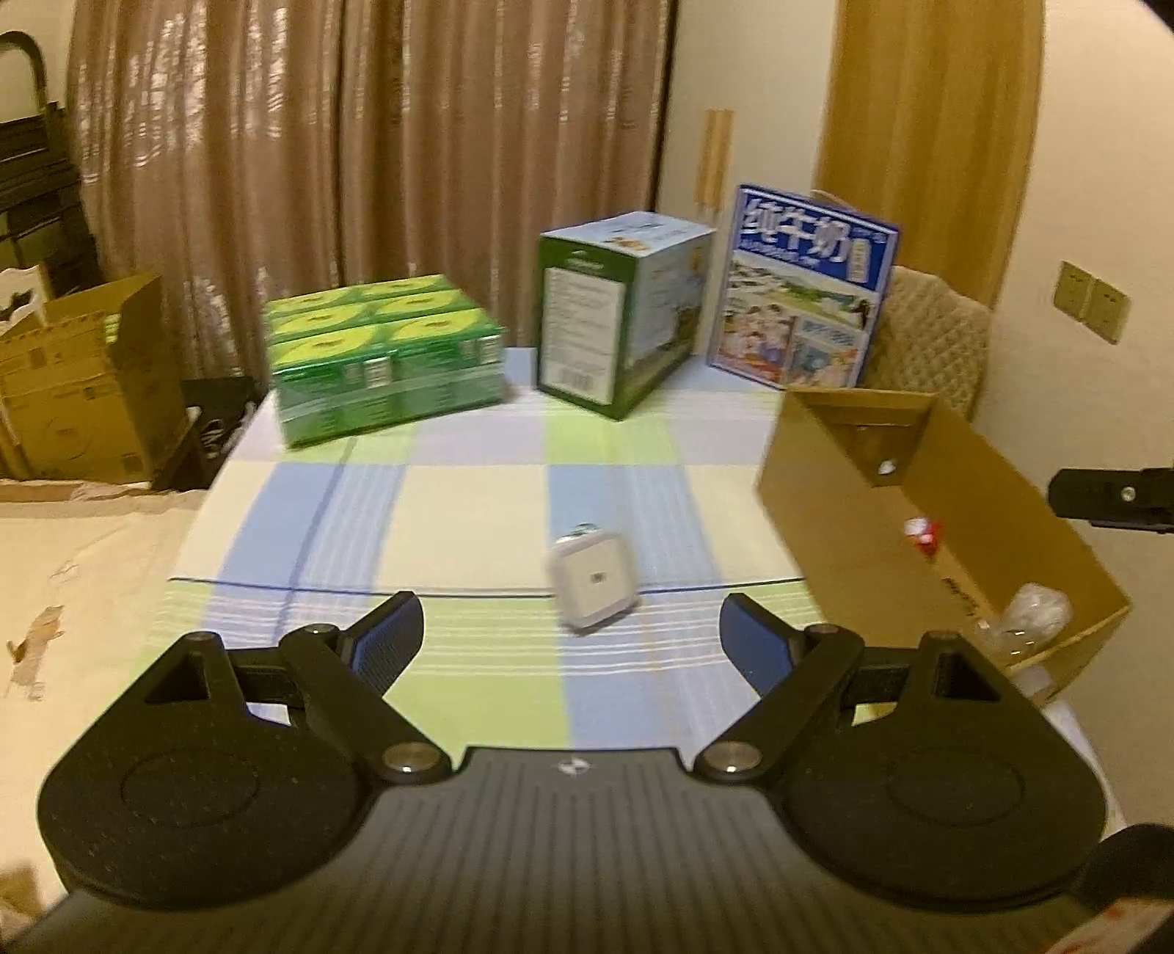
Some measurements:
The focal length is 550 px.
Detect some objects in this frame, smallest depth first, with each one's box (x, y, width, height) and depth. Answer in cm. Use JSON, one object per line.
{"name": "small white square device", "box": [549, 525, 89, 105], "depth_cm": 40.0}
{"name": "small red object", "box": [904, 517, 36, 40], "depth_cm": 44.8}
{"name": "open brown cardboard box", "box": [758, 388, 373, 316], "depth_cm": 52.9}
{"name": "green tissue pack", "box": [269, 308, 235, 137], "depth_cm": 55.4}
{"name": "green and white box", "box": [537, 211, 176, 208], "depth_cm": 56.3}
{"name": "blue milk carton box", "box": [708, 185, 191, 203], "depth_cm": 65.5}
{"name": "beige quilted chair", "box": [859, 266, 132, 152], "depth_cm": 78.3}
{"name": "brown curtain", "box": [68, 0, 603, 376], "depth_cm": 114.5}

